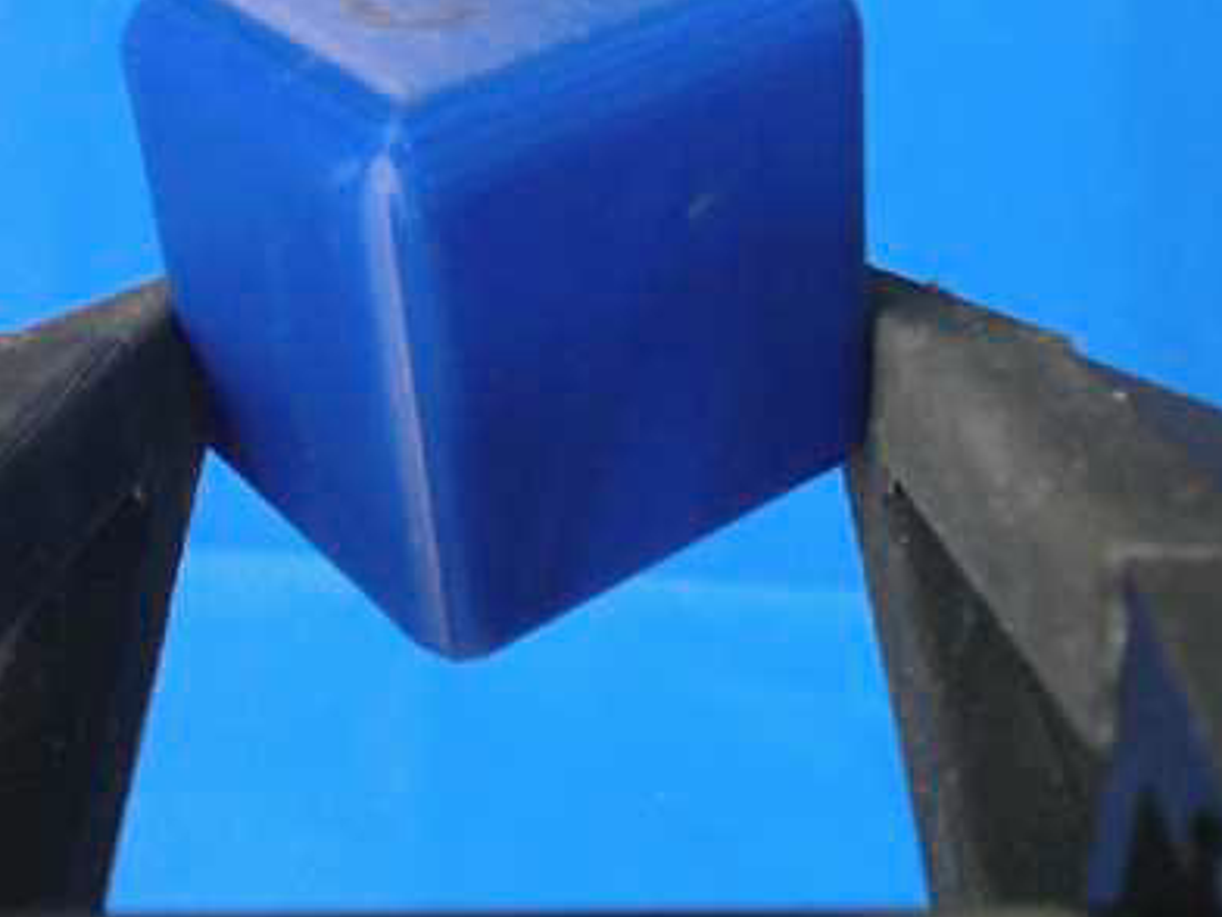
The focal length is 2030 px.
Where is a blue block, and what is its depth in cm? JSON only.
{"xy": [509, 163], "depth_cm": 10.1}
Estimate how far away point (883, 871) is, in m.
0.373
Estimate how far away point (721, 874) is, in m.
0.370
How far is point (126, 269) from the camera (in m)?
0.388
